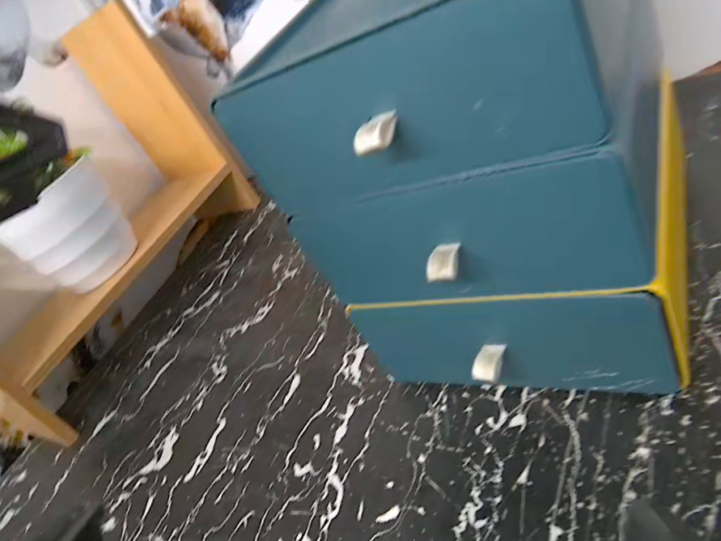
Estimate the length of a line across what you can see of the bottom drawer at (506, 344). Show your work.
True size ≈ 18.1 cm
Edges: (369, 344), (671, 344)
Size in pixels = 671 - 369 = 302 px
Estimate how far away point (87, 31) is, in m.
0.710
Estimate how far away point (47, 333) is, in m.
0.596
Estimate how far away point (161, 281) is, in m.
0.760
